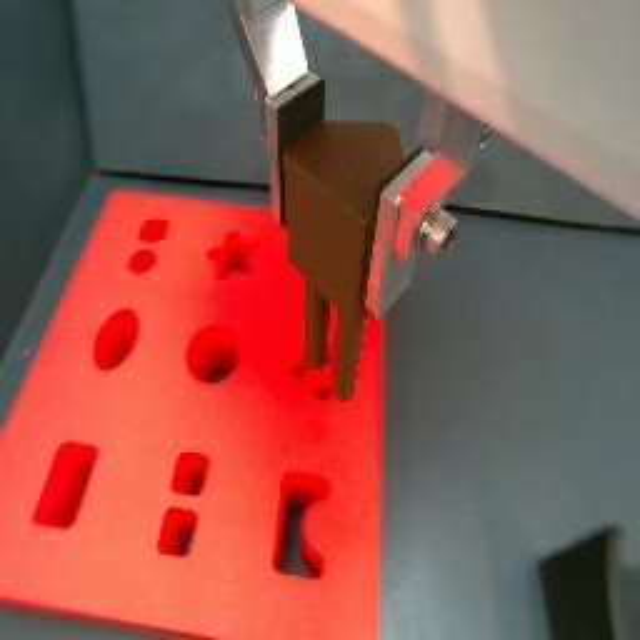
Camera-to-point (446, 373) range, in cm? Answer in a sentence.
Relative to the camera, point (446, 373) sits at a depth of 32.1 centimeters.
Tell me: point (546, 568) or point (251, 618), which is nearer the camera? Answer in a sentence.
Checking point (546, 568) against point (251, 618), the one with less depth is point (251, 618).
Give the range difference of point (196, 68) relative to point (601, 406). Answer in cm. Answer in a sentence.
The depth of point (196, 68) minus the depth of point (601, 406) comes out to 7.4 centimeters.
